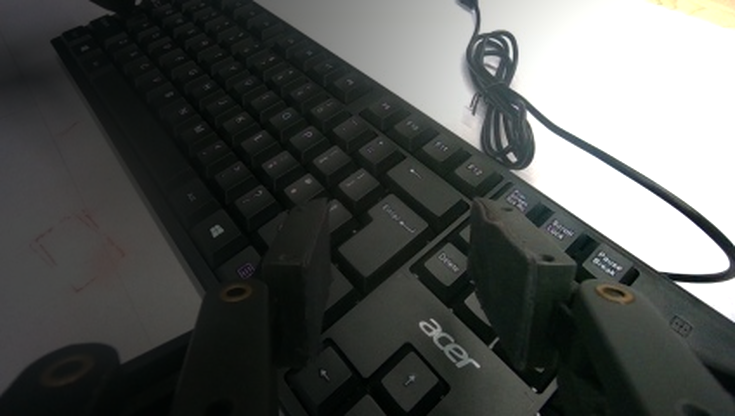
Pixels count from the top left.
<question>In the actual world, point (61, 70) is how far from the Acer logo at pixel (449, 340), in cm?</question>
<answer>30.7</answer>
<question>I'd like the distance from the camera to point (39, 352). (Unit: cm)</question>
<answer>14.5</answer>
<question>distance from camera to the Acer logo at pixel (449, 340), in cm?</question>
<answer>12.5</answer>
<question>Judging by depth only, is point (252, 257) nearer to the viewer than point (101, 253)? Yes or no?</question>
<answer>Yes</answer>
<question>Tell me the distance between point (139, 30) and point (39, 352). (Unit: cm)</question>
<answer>20.6</answer>
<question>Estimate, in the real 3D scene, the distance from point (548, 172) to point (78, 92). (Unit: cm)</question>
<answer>28.9</answer>
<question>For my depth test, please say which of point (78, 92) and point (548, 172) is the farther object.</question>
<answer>point (78, 92)</answer>
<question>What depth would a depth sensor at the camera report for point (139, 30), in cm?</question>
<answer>25.0</answer>
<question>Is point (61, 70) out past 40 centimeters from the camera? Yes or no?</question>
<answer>No</answer>
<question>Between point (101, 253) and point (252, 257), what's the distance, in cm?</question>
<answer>8.0</answer>
